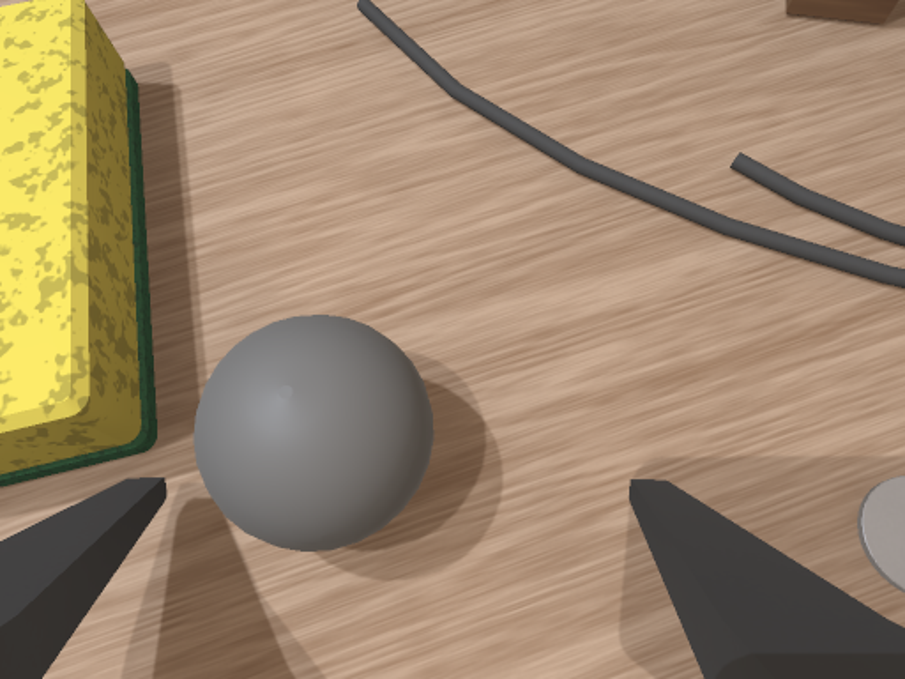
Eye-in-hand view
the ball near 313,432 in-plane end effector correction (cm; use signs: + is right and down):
(-1.0, -2.1)
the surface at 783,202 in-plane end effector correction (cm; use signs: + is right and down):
(+8.6, -4.7)
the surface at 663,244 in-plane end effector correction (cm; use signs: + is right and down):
(+5.7, -3.9)
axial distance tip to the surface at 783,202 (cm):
4.6
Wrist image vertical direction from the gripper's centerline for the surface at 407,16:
up
